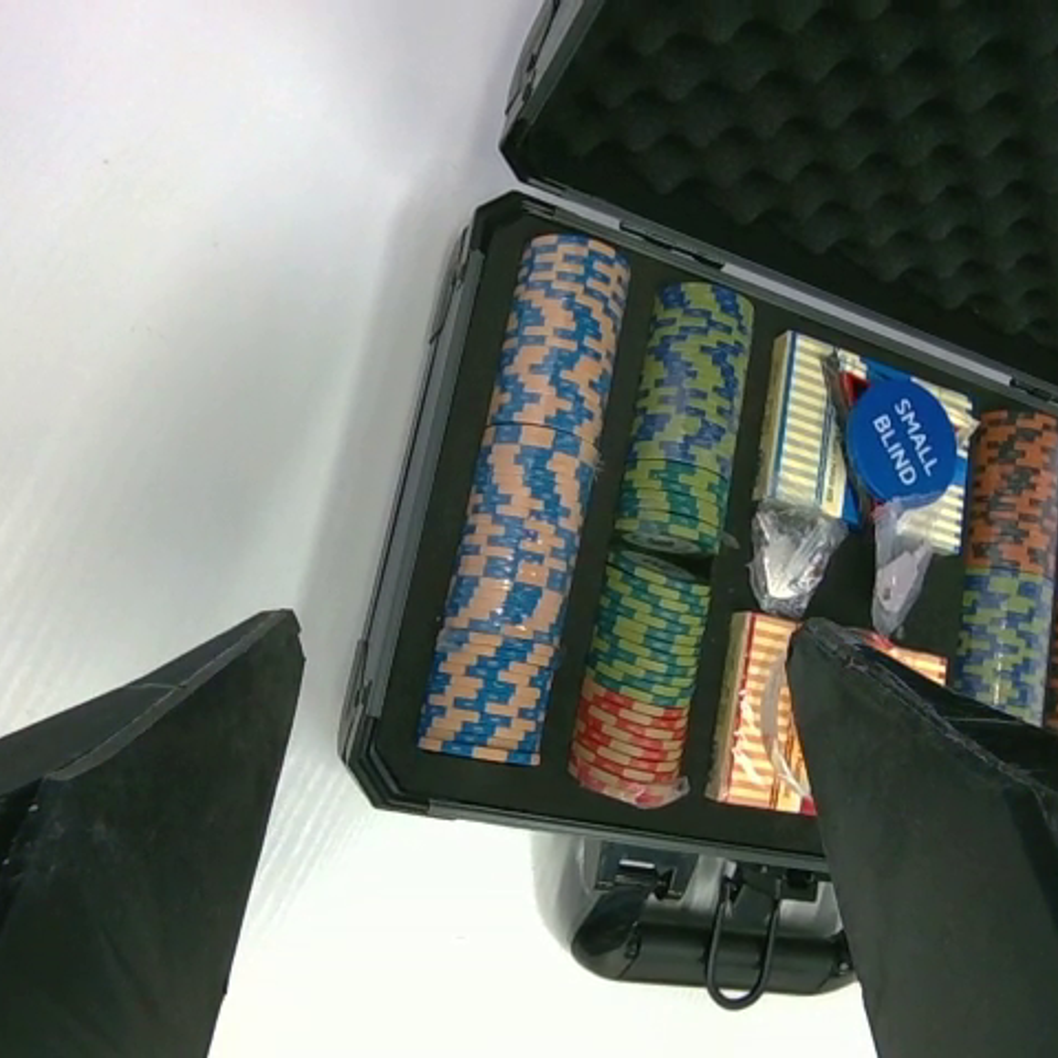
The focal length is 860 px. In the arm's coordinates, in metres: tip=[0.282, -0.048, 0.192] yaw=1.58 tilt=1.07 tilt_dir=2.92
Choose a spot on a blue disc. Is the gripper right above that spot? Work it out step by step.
Blue disc: pixel (898, 435)
Spot straight below the gripper: (389, 650)
Gap right in the picture ≈ 0.180 m
Gap up in the picture ≈ 0.078 m
Picture right, in the arm's axes = (cos(yaw), sin(yaw)) = (cos(1.58), sin(1.58)) = (-0.009, 1.000)
Picture up, in the arm's axes = (-sin(yaw), cos(yaw)) = (-1.000, -0.009)
Move = gap right · picture right + gap up · picture up = 0.180 · (-0.009, 1.000) + 0.078 · (-1.000, -0.009) = (-0.080, 0.179) m
New position = tip + move = (0.282, -0.048) + (-0.080, 0.179) = (0.202, 0.131) m
Distance to move = √((-0.080)² + 0.179²) = 0.196 m
Lined up (within 0.02 m)? 0.196 ≥ 0.02, so no
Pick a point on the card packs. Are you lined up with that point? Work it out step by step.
Card packs: pixel (803, 441)
Spot straight below the gripper: (389, 650)
Gap right in the picture ≈ 0.149 m
Gap up in the picture ≈ 0.077 m
Picture right, in the arm's axes = (cos(yaw), sin(yaw)) = (cos(1.58), sin(1.58)) = (-0.009, 1.000)
Picture up, in the arm's axes = (-sin(yaw), cos(yaw)) = (-1.000, -0.009)
Move = gap right · picture right + gap up · picture up = 0.149 · (-0.009, 1.000) + 0.077 · (-1.000, -0.009) = (-0.078, 0.148) m
New position = tip + move = (0.282, -0.048) + (-0.078, 0.148) = (0.204, 0.100) m
Distance to move = √((-0.078)² + 0.148²) = 0.167 m
Lined up (within 0.02 m)? 0.167 ≥ 0.02, so no
